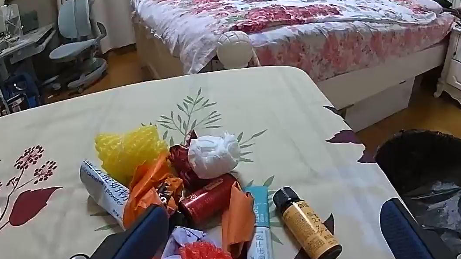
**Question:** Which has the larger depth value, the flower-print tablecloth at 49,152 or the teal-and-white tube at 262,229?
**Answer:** the flower-print tablecloth

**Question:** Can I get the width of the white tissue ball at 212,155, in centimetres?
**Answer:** around 4.6 cm

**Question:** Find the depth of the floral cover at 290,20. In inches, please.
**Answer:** around 31.4 in

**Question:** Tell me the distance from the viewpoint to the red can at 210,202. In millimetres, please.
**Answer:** around 207 mm

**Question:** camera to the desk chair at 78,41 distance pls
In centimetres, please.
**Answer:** around 192.1 cm

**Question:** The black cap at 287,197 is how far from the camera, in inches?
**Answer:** around 8.4 in

